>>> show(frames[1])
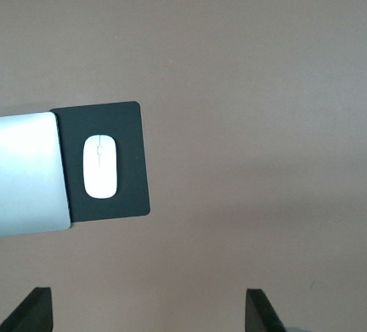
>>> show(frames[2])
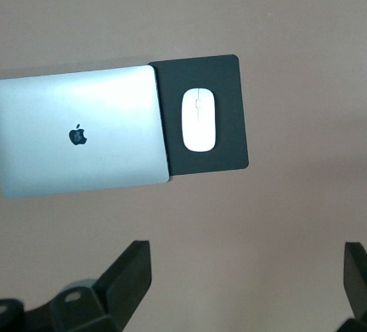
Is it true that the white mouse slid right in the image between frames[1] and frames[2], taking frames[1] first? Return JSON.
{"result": "yes"}
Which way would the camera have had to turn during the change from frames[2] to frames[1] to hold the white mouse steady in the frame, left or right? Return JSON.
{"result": "left"}
